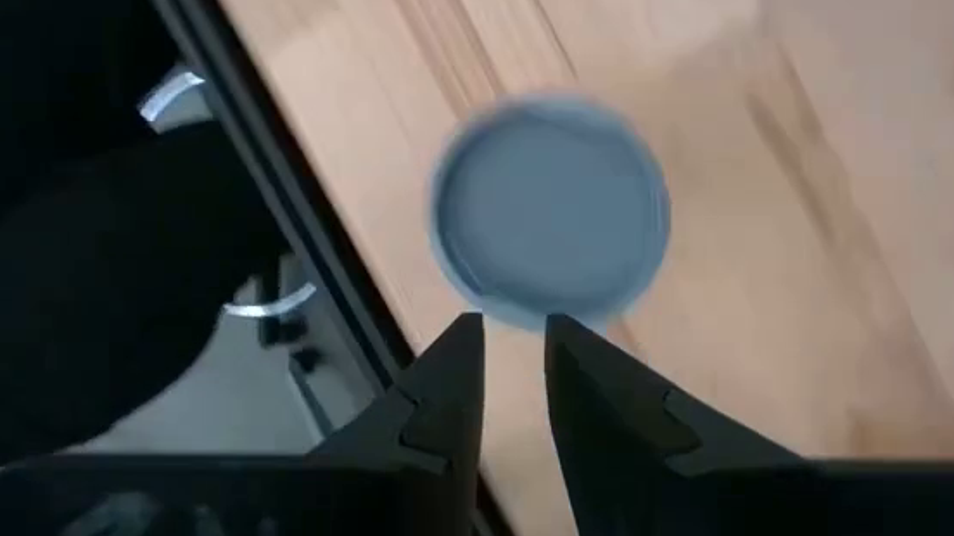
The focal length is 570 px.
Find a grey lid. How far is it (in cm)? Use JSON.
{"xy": [550, 194], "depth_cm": 15.4}
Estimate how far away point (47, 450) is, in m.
0.49
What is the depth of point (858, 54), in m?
0.19
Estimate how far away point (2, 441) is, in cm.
46.9
